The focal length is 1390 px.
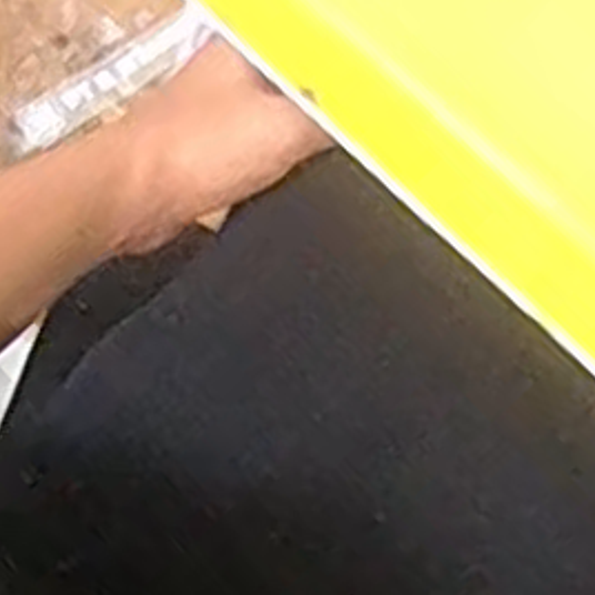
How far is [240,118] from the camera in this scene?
1.724 ft

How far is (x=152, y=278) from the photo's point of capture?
1.786ft

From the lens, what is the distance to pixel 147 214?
0.525 metres

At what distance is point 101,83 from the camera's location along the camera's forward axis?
73.1 centimetres

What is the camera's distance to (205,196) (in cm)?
53.6

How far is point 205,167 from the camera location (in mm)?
530

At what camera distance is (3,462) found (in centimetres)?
54.5

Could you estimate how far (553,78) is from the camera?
11.10 inches
